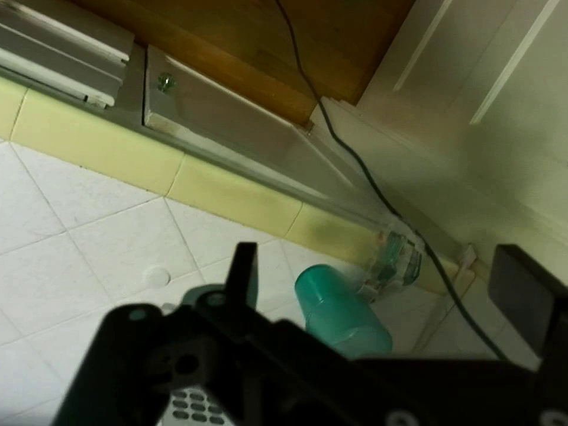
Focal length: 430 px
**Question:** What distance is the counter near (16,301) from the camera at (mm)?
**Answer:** It's 498 millimeters away.

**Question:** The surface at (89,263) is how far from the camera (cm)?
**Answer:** The depth is 50 centimeters.

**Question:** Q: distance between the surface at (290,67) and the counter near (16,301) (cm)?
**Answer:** ~114 centimeters

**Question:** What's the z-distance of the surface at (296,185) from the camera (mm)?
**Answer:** Approximately 622 millimeters.

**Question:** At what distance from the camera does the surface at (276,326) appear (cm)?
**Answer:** About 10 centimeters from the camera.

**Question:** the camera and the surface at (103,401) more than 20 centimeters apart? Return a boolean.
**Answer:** False

